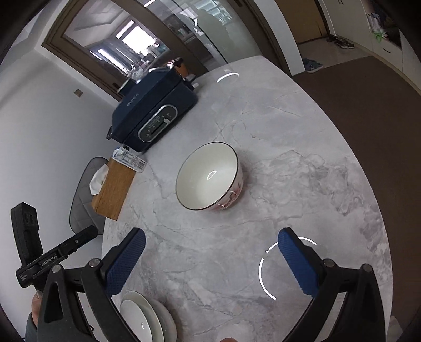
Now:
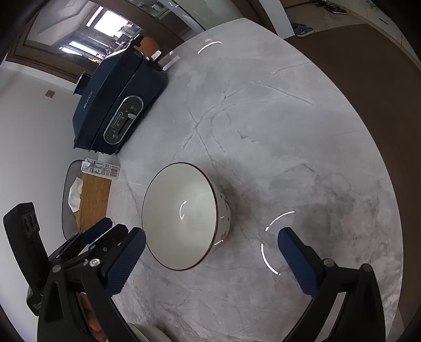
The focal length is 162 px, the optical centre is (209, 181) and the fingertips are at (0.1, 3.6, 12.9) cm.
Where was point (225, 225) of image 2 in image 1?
[238, 187]
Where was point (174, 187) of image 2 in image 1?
[205, 163]
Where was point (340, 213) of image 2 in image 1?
[319, 177]
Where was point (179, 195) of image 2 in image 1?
[210, 167]
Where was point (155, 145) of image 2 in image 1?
[185, 144]
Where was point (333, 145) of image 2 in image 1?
[312, 138]
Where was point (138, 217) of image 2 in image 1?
[161, 198]
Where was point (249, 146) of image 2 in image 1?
[257, 142]
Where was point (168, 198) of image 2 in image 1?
[199, 171]
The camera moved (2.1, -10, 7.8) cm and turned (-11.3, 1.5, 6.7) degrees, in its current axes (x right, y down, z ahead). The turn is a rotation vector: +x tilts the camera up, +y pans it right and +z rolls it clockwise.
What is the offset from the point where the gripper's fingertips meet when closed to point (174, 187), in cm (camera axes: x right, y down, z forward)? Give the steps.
Match in image 1: (205, 163)
Lens distortion: small
Corrected for the turn = (205, 163) rotated by (11.3, -1.5, -6.7) degrees = (196, 130)
Disparity in y = 130 - 187 = -57 px
Pixels from centre = 130 - 181 = -51 px
Depth = (focal length * move down - pixels from centre * move ahead) / disparity = (162 * (-10) - (-51) * 7.8) / (-57) = (-1620 - (-397.8)) / (-57) = -1222.2 / (-57) = 21.4 cm
Right of the camera ≈ -4.8 cm
Down from the camera ≈ 0.8 cm
From the fingertips = (right, down, depth) - fingertips = (-4.8, 0.8, 21.4) - (0.1, 3.6, 12.9) = (-4.9, -2.8, 8.5) cm
Would the fingertips close on that exact spot? no
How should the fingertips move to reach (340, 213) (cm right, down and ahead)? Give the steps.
Match in image 1: (319, 177)
Lens distortion: too large to triangulate
Depth by eye ≈ 12.7 cm
Right of the camera ≈ 13.9 cm
Down from the camera ≈ 3.4 cm
From the fingertips = (right, down, depth) - fingertips = (13.9, 3.4, 12.7) - (0.1, 3.6, 12.9) = (13.8, -0.2, -0.2) cm
Would the fingertips close on that exact spot? no
